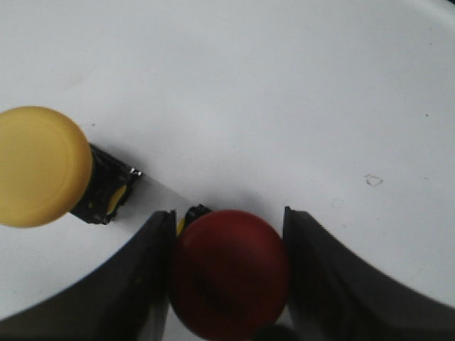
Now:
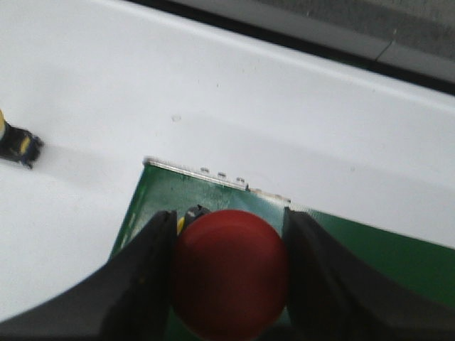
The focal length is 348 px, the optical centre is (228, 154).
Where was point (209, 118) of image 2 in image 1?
[434, 200]
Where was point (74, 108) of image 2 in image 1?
[203, 123]
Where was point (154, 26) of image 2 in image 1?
out of view
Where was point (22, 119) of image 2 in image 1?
[116, 123]
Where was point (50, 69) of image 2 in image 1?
[177, 41]
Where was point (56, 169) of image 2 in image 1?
hidden
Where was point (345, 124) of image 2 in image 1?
out of view
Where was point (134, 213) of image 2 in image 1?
out of view
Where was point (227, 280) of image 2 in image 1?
moved
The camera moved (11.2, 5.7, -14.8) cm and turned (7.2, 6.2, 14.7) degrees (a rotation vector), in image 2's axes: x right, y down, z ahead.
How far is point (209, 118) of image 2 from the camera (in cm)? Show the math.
Match in image 1: (434, 200)
Lens distortion: small
Without the rotation = (434, 200) rotated by (-7.2, -6.2, -14.7) degrees = (399, 194)
Shift in x = 399 - 209 = 190 px
Pixels from centre = 399 - 228 = 171 px
Depth = (focal length * move right - pixels from centre * move ahead) / shift = (348 * 11.2 - 171 * (-14.8)) / 190 = (3897.6 - (-2530.8)) / 190 = 6428.4 / 190 = 33.8 cm
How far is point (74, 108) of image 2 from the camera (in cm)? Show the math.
Match in image 1: (203, 123)
Lens distortion: small
Without the rotation = (203, 123) rotated by (-7.2, -6.2, -14.7) degrees = (164, 179)
Shift in x = 164 - 74 = 90 px
Pixels from centre = 164 - 228 = -64 px
Depth = (focal length * move right - pixels from centre * move ahead) / shift = (348 * 11.2 - (-64) * (-14.8)) / 90 = (3897.6 - 947.2) / 90 = 2950.4 / 90 = 32.8 cm
